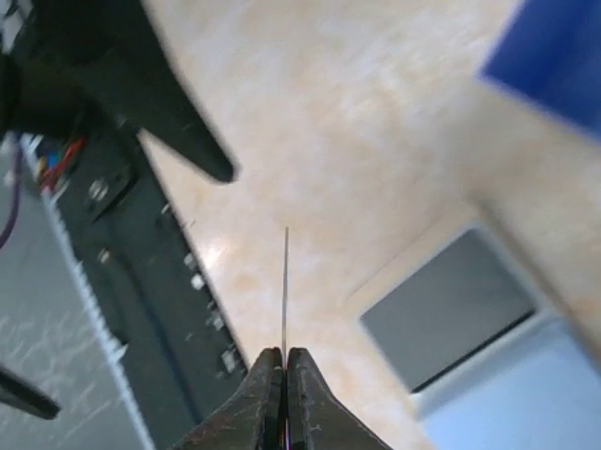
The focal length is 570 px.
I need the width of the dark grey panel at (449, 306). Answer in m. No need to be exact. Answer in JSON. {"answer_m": 0.05}
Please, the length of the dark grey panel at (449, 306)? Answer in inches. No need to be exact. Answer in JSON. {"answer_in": 3}
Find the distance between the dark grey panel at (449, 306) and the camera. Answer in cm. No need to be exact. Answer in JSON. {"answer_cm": 31}
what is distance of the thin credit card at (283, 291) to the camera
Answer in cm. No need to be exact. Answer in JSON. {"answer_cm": 38}
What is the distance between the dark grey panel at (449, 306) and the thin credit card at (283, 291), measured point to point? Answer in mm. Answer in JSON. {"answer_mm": 117}
